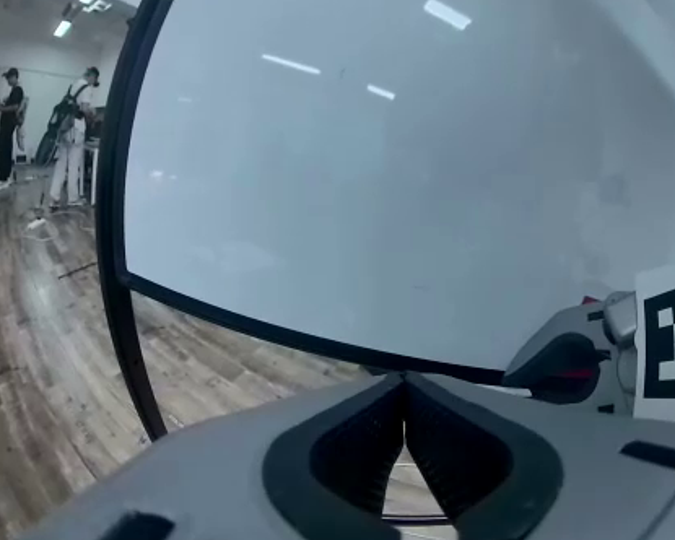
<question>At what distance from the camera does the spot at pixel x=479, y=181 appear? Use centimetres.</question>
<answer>Around 15.6 cm</answer>
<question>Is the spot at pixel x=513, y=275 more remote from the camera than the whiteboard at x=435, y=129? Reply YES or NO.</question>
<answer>YES</answer>
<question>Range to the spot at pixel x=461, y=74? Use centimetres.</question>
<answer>Around 13.1 cm</answer>
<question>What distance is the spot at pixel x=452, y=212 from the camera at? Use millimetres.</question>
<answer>Around 167 mm</answer>
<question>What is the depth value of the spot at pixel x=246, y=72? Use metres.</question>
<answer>Around 0.159 m</answer>
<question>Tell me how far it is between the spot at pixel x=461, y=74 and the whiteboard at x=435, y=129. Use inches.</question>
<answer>Around 1.9 in</answer>
